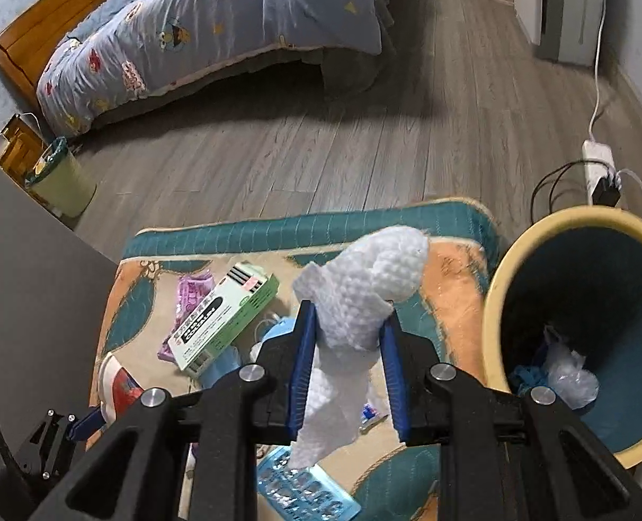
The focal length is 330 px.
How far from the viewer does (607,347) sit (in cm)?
31.6

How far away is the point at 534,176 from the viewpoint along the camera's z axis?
1.852 ft

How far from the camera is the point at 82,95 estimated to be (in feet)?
3.584

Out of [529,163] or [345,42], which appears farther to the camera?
[345,42]

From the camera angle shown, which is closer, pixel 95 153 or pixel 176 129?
pixel 176 129

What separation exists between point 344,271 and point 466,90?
34.09 inches

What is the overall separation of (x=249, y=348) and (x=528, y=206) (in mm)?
560

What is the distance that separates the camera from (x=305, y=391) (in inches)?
3.46

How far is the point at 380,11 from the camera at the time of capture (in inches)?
25.86

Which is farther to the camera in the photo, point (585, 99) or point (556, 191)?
point (585, 99)

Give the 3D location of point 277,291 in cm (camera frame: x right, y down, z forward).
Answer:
(-4.7, 3.4, 35.4)

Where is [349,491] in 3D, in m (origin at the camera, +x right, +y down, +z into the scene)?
(0.020, 0.204, 0.234)

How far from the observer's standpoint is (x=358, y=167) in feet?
2.354

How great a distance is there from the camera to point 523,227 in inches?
20.77

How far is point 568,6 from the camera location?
0.507 m

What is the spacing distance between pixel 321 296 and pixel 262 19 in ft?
2.777

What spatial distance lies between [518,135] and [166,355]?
0.804 meters

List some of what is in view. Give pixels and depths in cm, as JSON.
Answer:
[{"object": "purple packet", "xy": [191, 295], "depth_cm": 37.2}, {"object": "blue blister pack", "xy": [310, 501], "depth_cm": 23.3}, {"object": "crumpled white paper towel", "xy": [367, 305], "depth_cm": 11.0}, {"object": "green medicine box", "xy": [225, 315], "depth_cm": 30.9}]
